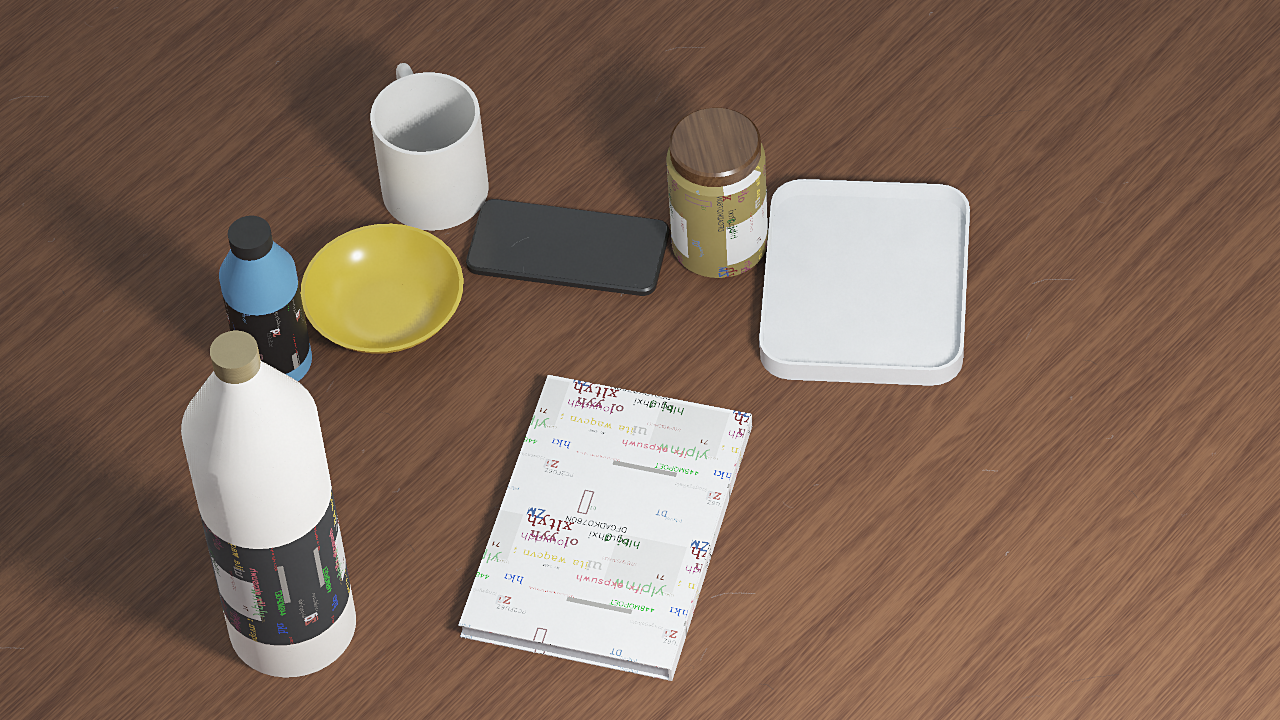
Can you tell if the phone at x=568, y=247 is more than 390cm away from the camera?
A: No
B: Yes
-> A
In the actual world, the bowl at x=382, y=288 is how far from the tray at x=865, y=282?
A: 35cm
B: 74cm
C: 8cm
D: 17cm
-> A
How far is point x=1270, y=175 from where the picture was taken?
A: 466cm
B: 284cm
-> B
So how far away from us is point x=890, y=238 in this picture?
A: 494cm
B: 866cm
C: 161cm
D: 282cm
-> D
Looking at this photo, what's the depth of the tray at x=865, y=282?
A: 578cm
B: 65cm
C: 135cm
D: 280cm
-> D
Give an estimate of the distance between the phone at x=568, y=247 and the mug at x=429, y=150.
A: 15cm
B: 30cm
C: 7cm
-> A
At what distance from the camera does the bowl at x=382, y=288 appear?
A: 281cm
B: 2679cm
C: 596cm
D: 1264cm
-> A
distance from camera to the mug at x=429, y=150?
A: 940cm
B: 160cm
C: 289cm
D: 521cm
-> C
